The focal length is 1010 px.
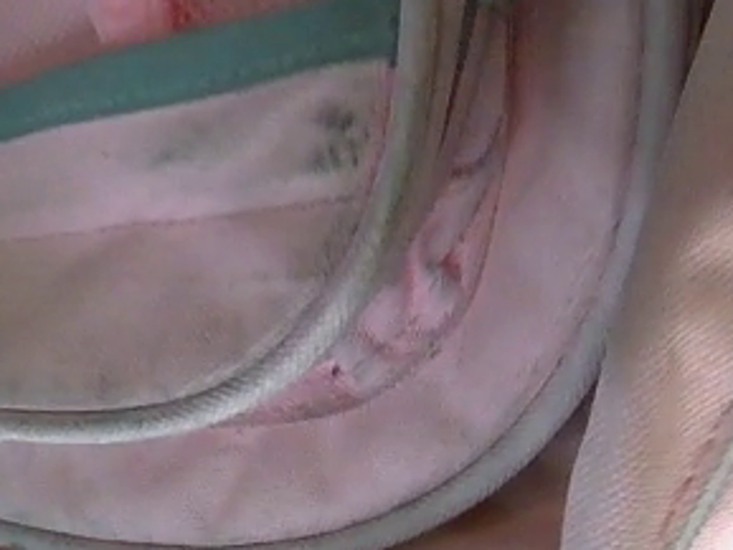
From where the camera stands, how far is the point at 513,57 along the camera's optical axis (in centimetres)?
12.6

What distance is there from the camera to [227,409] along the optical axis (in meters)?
0.14

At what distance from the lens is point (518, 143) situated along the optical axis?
127 mm

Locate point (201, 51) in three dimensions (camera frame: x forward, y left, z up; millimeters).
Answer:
(135, 22, 30)

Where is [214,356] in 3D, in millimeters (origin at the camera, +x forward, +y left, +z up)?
(138, 21, -11)

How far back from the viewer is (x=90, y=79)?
150 mm

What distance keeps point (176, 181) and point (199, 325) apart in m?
0.02

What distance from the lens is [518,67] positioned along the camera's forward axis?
0.412ft

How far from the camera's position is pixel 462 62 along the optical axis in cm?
11.9

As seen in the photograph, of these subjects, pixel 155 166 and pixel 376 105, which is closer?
pixel 376 105

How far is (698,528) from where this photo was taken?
0.11 m

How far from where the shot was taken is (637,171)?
0.381 feet

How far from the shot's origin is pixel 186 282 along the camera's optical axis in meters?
0.14

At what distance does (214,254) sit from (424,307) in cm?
3.0

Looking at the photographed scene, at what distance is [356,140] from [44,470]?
109 millimetres

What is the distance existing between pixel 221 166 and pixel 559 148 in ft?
0.15

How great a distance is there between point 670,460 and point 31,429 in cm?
10.1

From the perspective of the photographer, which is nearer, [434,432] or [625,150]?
[625,150]

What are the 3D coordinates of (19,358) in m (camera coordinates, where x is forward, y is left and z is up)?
(0.166, 0.059, -0.014)

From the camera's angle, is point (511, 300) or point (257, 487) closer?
point (511, 300)
